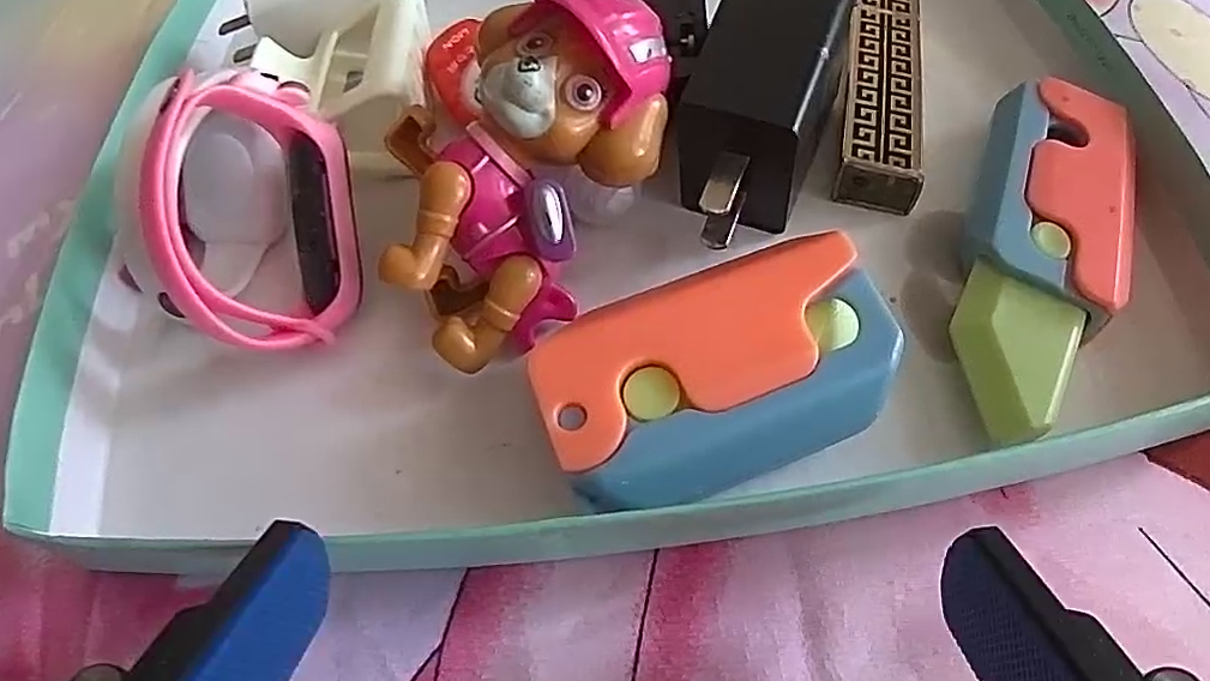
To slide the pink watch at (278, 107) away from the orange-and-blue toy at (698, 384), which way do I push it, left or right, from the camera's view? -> left
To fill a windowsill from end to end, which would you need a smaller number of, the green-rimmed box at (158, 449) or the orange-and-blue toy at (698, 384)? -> the green-rimmed box
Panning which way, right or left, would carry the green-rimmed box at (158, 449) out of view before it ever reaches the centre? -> right
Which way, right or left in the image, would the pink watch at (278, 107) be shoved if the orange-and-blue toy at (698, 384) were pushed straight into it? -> left
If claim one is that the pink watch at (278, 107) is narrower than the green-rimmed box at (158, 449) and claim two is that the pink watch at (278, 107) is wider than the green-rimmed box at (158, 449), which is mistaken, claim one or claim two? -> claim two
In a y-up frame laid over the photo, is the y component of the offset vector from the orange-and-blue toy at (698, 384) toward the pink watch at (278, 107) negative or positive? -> positive
